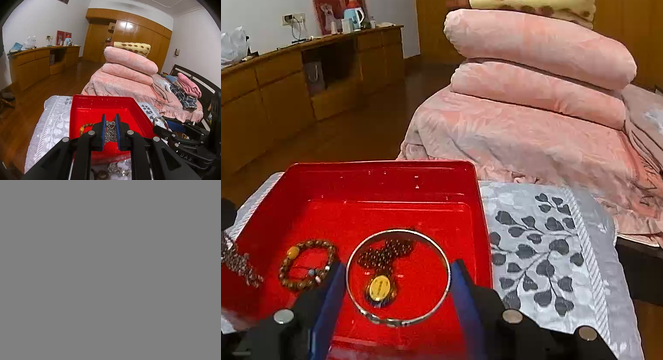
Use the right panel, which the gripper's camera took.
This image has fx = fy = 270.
Which one is more distant from the lens: the leaf-print cloth seen at (549, 247) or the yellow oval pendant seen at (379, 289)? Reply in plain English. Answer: The farther one is the leaf-print cloth.
Would the spot at (432, 82) be more than 6000 mm from the camera in this shot? True or false? Answer: False.
Quick one: the red tray seen at (432, 195) nearer the lens than the spot at (230, 132)? True or false? Answer: True.
From where this photo was taken, how far away is the spot at (388, 141)? Reply in plain English. Answer: Somewhere near 1607 mm.
What's the camera's distance to the spot at (223, 241)? Reply in plain English. Answer: 120 mm.
Is the spot at (533, 260) further away from the camera than the spot at (335, 206)? True or false? Answer: False.
